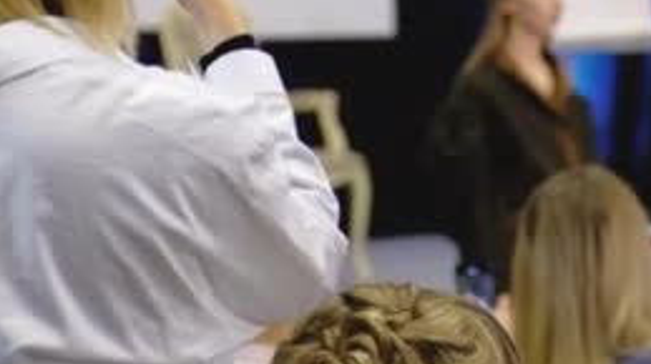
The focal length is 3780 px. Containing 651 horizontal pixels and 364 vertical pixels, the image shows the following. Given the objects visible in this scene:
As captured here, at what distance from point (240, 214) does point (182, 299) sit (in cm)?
6

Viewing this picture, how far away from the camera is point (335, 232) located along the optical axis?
2164 mm

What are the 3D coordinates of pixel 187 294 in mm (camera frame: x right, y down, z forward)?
(-77, 63, 2107)

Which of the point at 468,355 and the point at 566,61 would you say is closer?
the point at 468,355

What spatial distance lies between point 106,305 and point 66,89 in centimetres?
13

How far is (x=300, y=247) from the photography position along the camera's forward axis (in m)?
2.11

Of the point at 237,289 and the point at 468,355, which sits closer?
the point at 237,289

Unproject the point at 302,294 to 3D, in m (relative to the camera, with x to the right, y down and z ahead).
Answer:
(-0.01, 0.06, 2.14)

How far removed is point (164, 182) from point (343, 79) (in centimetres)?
1132

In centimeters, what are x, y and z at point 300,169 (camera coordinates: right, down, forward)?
(-1, -1, 214)

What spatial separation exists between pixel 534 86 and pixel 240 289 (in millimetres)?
5445

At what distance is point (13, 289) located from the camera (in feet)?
6.80

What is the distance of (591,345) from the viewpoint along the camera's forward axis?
177 inches

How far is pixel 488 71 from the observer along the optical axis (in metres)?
7.50

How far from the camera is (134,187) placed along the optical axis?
2057 mm

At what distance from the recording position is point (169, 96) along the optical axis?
6.73ft

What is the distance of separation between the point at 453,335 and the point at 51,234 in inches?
30.7

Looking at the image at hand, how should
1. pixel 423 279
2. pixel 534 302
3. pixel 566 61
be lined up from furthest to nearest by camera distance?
pixel 566 61, pixel 423 279, pixel 534 302

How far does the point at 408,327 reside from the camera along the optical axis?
279 centimetres

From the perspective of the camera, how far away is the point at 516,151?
741 cm

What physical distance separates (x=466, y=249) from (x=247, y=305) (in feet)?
17.0

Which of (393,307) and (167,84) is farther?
(393,307)

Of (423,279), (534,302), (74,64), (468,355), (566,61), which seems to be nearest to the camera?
(74,64)
